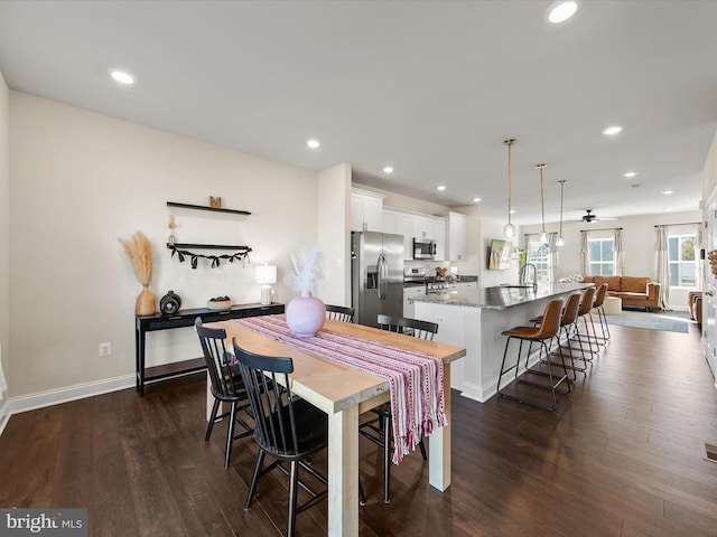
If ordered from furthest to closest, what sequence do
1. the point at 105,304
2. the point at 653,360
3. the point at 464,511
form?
the point at 653,360, the point at 105,304, the point at 464,511

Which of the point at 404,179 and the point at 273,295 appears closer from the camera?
the point at 273,295

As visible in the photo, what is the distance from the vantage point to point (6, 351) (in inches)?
102

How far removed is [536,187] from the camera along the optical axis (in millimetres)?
5617

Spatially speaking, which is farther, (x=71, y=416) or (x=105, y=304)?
(x=105, y=304)

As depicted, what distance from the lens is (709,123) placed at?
10.2 ft

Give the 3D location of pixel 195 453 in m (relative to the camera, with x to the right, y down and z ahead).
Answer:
(-1.09, 1.24, 2.06)

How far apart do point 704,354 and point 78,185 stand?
7.82 m

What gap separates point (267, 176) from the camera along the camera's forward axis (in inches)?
168

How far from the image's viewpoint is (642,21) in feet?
5.95

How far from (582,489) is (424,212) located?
5.86 m

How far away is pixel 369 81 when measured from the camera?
2.45 meters

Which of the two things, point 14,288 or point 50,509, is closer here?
point 50,509

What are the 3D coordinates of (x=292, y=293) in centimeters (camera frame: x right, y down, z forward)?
(-95, 37, 447)

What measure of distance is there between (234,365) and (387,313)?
2.86 m

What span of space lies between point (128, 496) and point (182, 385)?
1.67 meters

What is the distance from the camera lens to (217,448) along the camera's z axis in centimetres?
213

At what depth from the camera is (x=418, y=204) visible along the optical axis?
6824 millimetres

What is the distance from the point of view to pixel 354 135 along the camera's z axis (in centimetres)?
349

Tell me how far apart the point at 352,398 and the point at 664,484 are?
2.02 metres

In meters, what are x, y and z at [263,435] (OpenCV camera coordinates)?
(-0.45, 0.80, 1.47)

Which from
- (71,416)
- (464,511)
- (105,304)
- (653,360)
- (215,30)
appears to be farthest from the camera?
(653,360)

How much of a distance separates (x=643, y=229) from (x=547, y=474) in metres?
10.2
